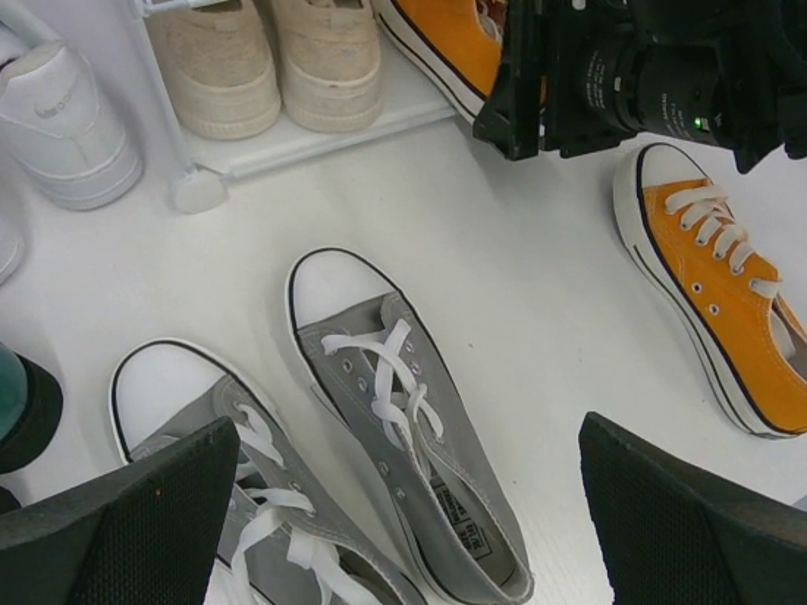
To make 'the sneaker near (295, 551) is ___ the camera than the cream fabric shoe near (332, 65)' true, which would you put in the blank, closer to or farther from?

closer to

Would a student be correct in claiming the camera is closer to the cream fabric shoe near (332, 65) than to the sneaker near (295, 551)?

no

